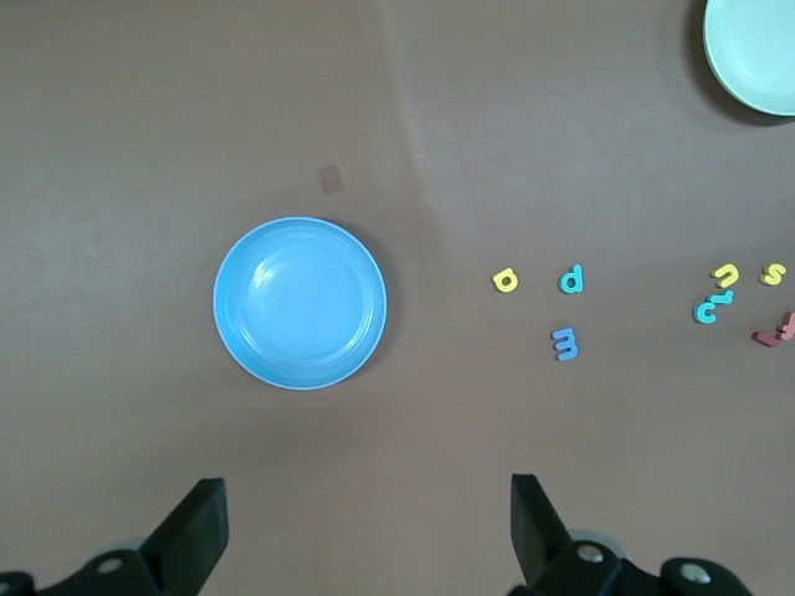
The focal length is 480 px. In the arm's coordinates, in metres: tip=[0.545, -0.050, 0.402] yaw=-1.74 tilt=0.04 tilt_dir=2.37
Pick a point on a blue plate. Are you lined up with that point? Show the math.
Blue plate: pixel (301, 302)
Where the gripper would land: (400, 314)
Gap right in the picture ≈ -0.117 m
Gap up in the picture ≈ 0.018 m
Picture right, in the arm's axes = (cos(yaw), sin(yaw)) = (cos(-1.74), sin(-1.74)) = (-0.168, -0.986)
Picture up, in the arm's axes = (-sin(yaw), cos(yaw)) = (0.986, -0.168)
Move = gap right × picture right + gap up × picture up = -0.117 × (-0.168, -0.986) + 0.018 × (0.986, -0.168) = (0.037, 0.112) m
Target = tip + move = (0.545, -0.050) + (0.037, 0.112) = (0.582, 0.062) m
Distance to move = √(0.037² + 0.112²) = 0.118 m
Lined up (within 0.02 m)? 0.118 ≥ 0.02, so no
